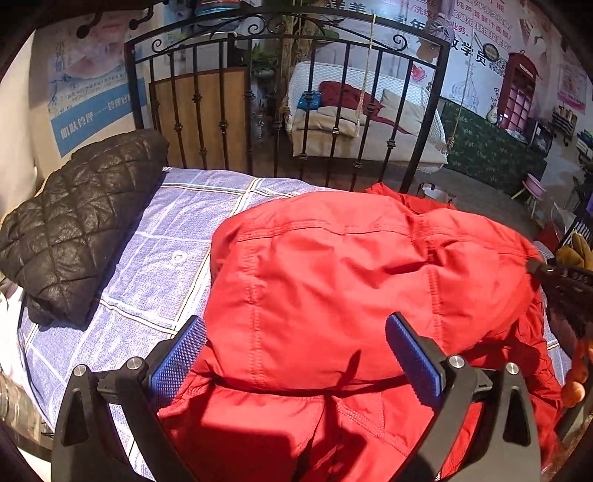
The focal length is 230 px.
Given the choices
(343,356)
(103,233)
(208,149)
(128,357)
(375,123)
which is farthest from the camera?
(375,123)

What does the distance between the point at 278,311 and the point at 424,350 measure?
0.100m

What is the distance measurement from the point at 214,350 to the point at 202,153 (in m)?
0.885

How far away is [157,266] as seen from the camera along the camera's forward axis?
0.299m

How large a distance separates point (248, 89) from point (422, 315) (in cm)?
82.3

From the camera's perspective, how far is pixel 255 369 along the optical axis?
0.144 metres

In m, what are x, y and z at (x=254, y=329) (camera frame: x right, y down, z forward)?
(-0.029, 0.057, 0.152)

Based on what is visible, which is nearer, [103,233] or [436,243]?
[436,243]

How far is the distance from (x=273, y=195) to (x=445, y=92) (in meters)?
2.485

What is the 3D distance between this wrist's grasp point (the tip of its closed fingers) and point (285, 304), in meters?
0.018

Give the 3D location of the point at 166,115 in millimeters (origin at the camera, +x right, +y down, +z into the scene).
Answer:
(-533, -553, 709)

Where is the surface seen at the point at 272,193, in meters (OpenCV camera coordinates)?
(-0.046, -0.109, 0.435)

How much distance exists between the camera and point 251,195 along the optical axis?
42.6 cm

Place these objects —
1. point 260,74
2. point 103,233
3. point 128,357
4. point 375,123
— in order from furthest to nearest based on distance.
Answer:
1. point 260,74
2. point 375,123
3. point 103,233
4. point 128,357

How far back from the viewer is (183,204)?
1.319 feet

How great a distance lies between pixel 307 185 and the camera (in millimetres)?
467

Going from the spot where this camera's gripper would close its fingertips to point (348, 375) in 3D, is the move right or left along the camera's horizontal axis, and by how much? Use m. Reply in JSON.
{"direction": "right", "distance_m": 0.036}

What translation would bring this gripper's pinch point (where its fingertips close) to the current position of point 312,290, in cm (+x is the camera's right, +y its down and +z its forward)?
(1.1, -0.9, 1.3)

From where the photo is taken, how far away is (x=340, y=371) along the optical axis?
0.444 feet

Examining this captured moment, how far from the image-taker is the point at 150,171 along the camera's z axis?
0.372 metres

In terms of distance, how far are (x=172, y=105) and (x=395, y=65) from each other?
2.115 m

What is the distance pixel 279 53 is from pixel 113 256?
1877 millimetres

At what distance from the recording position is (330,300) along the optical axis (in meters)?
0.141

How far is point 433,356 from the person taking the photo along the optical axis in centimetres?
6.4

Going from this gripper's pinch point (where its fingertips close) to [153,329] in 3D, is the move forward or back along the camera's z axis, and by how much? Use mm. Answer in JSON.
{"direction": "forward", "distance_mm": 99}

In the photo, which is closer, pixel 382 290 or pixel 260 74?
pixel 382 290

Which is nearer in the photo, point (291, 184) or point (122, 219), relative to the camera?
point (122, 219)
